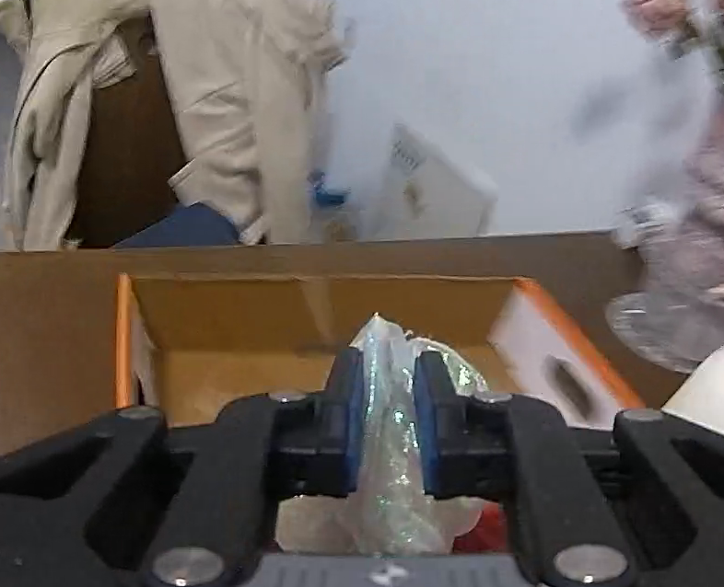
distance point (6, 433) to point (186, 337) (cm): 15.6
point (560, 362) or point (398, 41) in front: point (560, 362)
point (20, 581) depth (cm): 5.6
